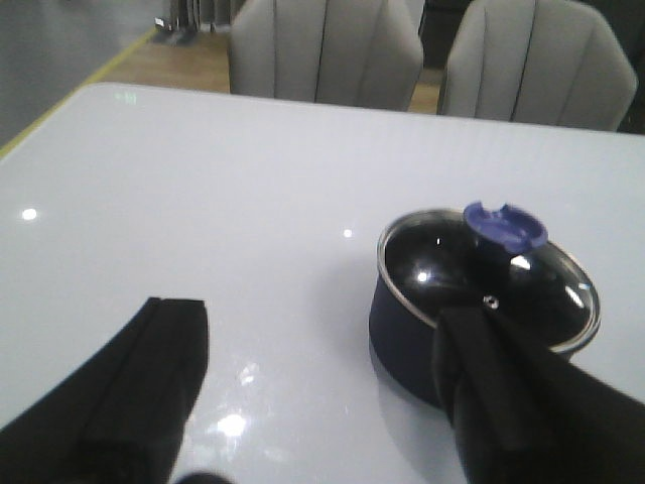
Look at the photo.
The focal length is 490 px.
The distance from the camera to the spot at (406, 192) is 0.664 metres.
The pot near (403, 333) is at a depth of 0.370 metres.
The distance separating the spot at (127, 173) and the pot near (403, 333) is roughly 0.418 metres.
Behind the spot at (169, 385), at a greater camera distance, sits the spot at (549, 124), by 1.268 metres.
The z-distance from the camera to the spot at (277, 389) is 0.389 metres.
The camera is separated from the spot at (84, 246) by 0.502 metres.
The straight-line distance between the spot at (84, 246) and the spot at (549, 124) is 1.240 metres.
In the depth comparison of the spot at (127, 173) and the spot at (419, 220), the closer one is the spot at (419, 220).
